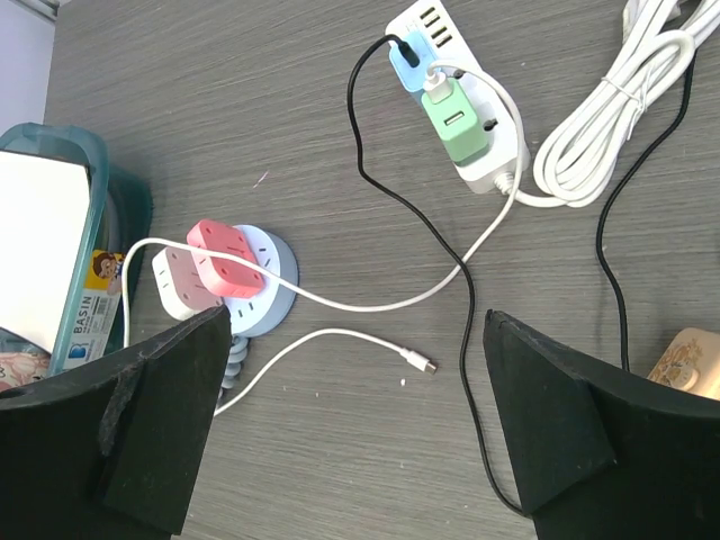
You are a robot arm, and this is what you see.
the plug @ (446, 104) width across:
0.026 meters
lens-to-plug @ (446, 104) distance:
0.273 meters
